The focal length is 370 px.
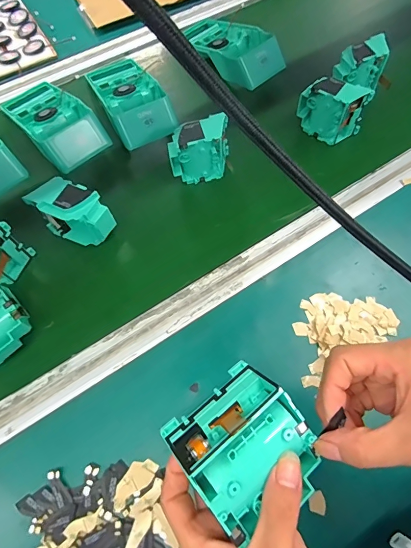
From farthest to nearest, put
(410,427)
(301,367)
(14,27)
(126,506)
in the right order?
(14,27) > (301,367) > (126,506) > (410,427)

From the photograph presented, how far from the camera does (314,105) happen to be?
1.526 ft

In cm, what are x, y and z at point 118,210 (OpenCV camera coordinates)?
(-11.2, -8.3, 48.0)

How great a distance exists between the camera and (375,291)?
1.333ft

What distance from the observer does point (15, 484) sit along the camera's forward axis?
35.4 centimetres

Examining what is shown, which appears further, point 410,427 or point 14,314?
point 14,314

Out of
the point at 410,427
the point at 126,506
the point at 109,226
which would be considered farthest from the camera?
the point at 109,226

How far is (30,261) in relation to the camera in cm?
45.2

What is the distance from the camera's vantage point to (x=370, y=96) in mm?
437

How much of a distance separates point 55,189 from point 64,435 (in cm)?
24.8

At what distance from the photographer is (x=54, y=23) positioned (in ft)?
2.06

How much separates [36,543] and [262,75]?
59.4 centimetres

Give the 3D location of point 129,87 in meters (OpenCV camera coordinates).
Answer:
(-0.110, -0.271, 0.530)

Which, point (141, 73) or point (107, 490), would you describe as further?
point (141, 73)

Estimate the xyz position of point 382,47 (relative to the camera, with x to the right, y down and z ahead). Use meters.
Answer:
(0.233, -0.298, 0.459)

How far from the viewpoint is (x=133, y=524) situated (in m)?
0.34

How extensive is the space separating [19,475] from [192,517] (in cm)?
20.4

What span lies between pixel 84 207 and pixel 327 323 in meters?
0.29

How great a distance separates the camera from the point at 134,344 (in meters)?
0.40

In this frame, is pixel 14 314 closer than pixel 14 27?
Yes

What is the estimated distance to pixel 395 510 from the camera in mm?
302

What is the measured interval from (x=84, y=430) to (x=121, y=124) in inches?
14.11

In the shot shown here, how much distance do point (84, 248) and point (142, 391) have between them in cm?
19.0
